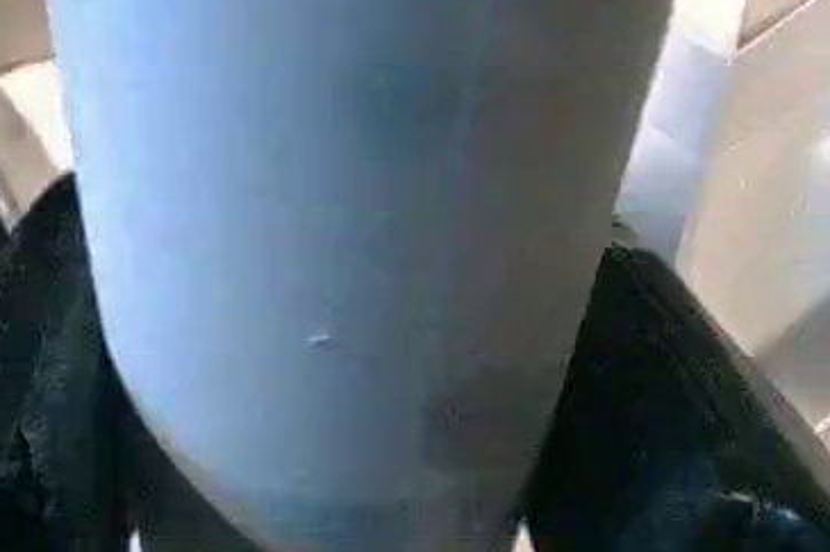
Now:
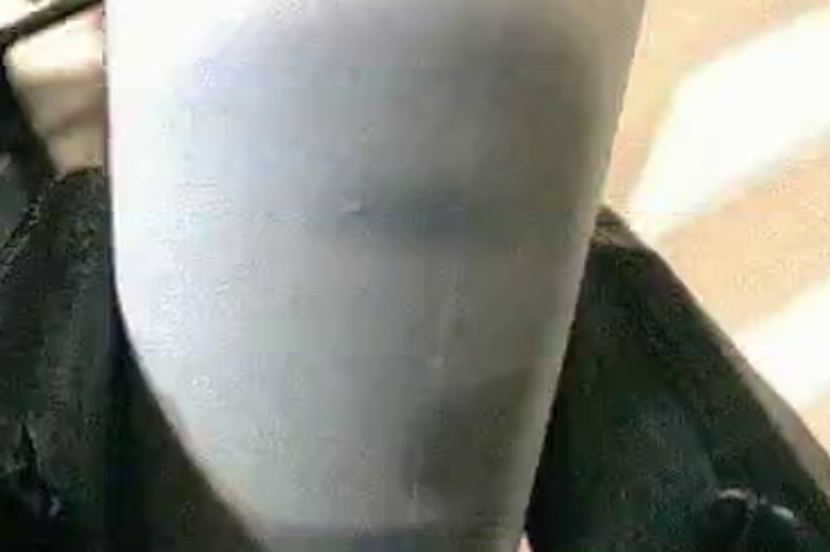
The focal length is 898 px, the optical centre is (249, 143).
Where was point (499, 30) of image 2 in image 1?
moved
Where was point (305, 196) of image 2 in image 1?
moved
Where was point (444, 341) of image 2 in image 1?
moved
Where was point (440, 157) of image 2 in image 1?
moved
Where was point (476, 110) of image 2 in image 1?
moved
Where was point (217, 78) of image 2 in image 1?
moved
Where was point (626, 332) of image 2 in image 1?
on the gripper
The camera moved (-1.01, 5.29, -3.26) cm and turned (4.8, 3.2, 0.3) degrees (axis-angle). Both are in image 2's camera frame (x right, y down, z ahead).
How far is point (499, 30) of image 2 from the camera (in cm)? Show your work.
In image 1: it moved, so can't triangulate
Depth ≈ 5.7 cm
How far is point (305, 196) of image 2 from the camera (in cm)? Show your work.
In image 1: it moved, so can't triangulate
Depth ≈ 6.1 cm
